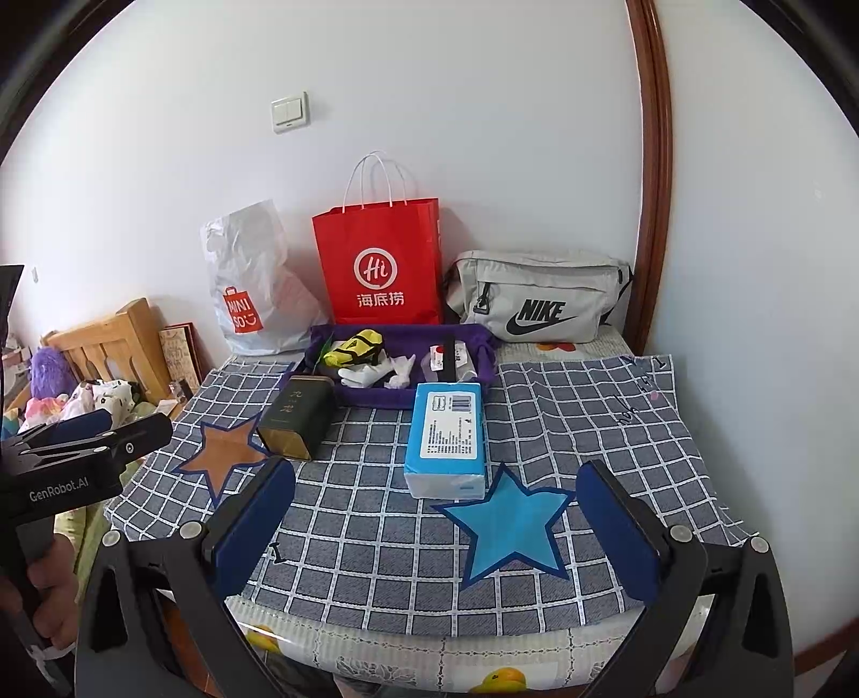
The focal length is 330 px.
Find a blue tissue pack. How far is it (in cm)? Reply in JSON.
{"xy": [446, 435], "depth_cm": 38.6}
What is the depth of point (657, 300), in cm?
66.1
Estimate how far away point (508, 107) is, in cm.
51.9
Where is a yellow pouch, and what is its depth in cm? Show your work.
Pixel: (357, 347)
Edges: (327, 366), (382, 339)
Span in the image = √((382 − 327)² + (366 − 339)²) = 61 px
True span ≈ 10.8 cm
Depth = focal length × true span ÷ span in the image = 330 × 10.8 ÷ 61 = 58.4 cm
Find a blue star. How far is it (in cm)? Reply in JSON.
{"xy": [510, 524], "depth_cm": 33.6}
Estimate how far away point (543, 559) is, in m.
0.293
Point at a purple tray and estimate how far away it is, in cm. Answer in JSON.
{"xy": [365, 398], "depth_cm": 50.5}
